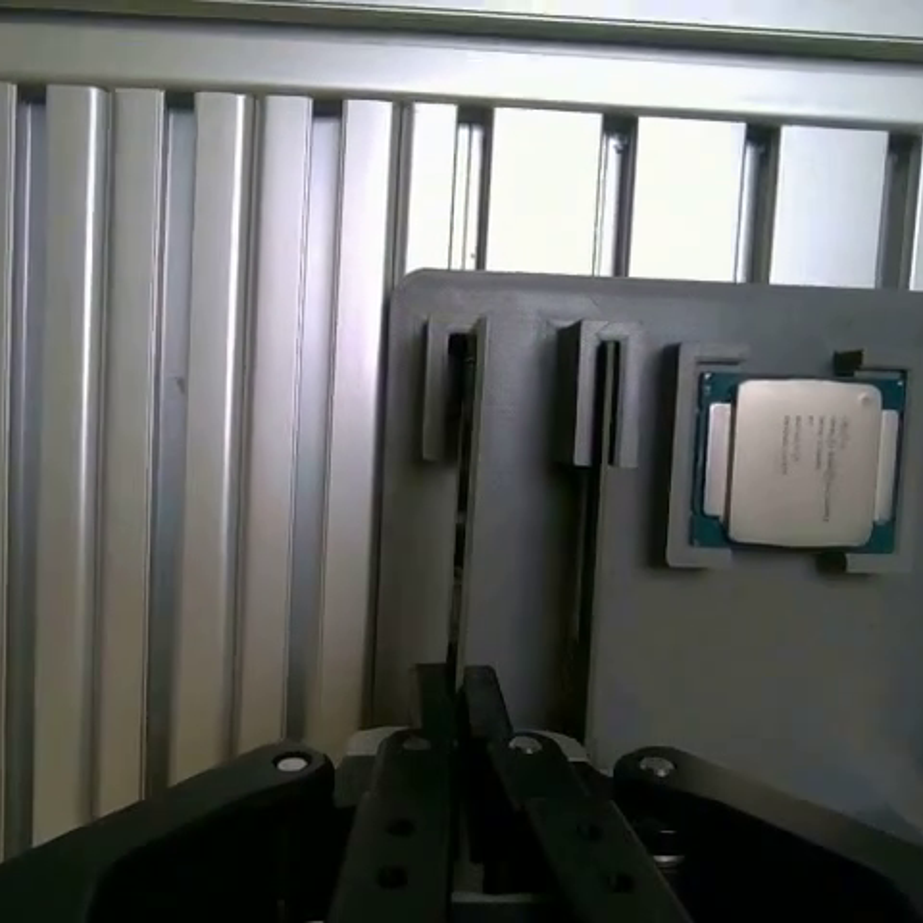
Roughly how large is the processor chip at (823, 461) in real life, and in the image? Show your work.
Physical size ≈ 5.1 cm
Edge pixels: (698, 456), (894, 464)
Apparent size = √((894 − 698)² + (464 − 456)²) = 196 px
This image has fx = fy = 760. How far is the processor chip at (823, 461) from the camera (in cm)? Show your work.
Depth = focal length × physical size ÷ apparent size = 760 × 5.1 ÷ 196 = 19.8 cm
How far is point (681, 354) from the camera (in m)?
0.190
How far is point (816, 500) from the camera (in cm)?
19.0
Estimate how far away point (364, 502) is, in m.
0.209
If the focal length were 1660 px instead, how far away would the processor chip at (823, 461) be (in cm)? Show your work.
Depth = focal length × physical size ÷ apparent size = 1660 × 5.1 ÷ 196 = 43.2 cm
